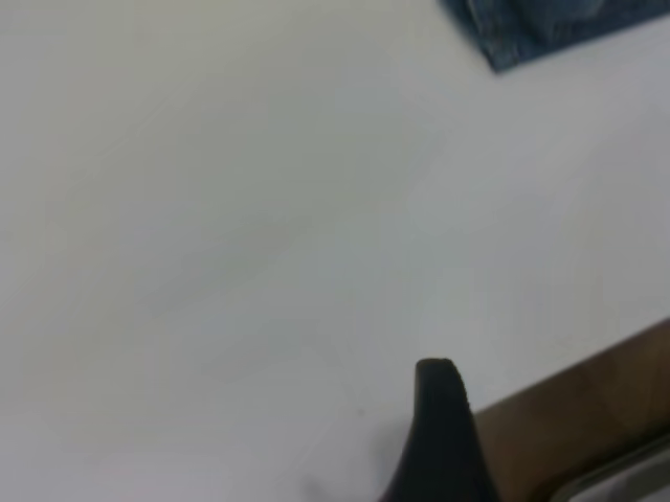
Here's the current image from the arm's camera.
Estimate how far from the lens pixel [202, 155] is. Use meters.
The depth is 0.486 meters.
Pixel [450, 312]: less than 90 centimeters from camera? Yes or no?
yes
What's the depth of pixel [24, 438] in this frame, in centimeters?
Somewhere near 43.7 centimeters.
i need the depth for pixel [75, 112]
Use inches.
Approximately 20.2 inches.
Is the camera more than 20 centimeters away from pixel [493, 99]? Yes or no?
yes
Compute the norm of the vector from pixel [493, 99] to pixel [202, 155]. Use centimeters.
About 22.0 centimeters.
